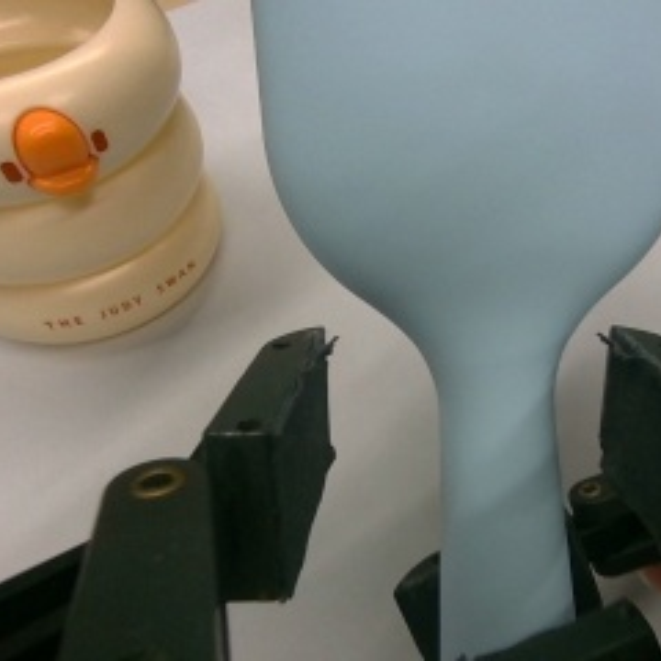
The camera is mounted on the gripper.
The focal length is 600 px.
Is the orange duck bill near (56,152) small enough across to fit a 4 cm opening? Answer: Yes
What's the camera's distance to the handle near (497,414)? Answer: ~9.1 cm
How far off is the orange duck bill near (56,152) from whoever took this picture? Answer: ~15.4 cm
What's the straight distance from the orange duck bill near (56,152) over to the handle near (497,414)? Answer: ~13.6 cm
